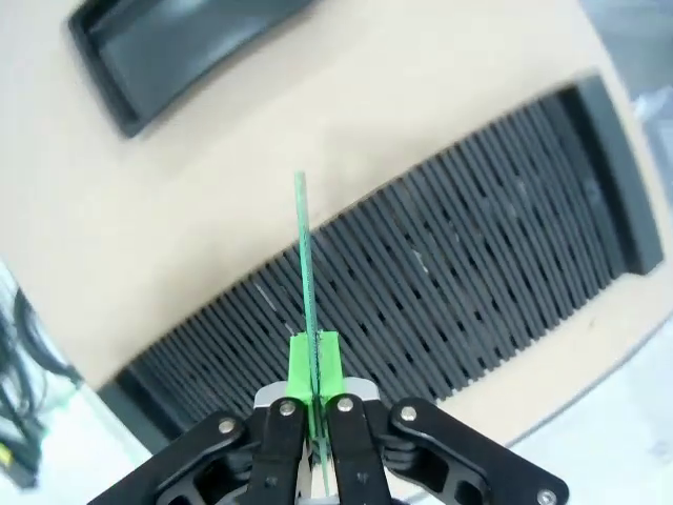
Q1. What's the range from the camera to the point at (211,179)?
A1. about 277 millimeters

Q2. How far into the scene is the point at (599,98), counting from the camera?
A2. about 219 millimeters

Q3. How far is the point at (194,344) from where the picture was taken?
A3. about 290 millimeters

Q4. depth check: the point at (169,56) vs the point at (546,475), which is farther
A4. the point at (169,56)

Q5. How far into the scene is the point at (191,178), counting from the camera?
A5. about 276 millimeters

Q6. What is the depth value of the point at (511,99)?
A6. about 264 millimeters

Q7. what is distance between the point at (599,98) and the point at (546,475)
A7. about 269 millimeters

Q8. Quick check: how far is the point at (511,99) from the point at (194,344)?
A8. about 323 millimeters

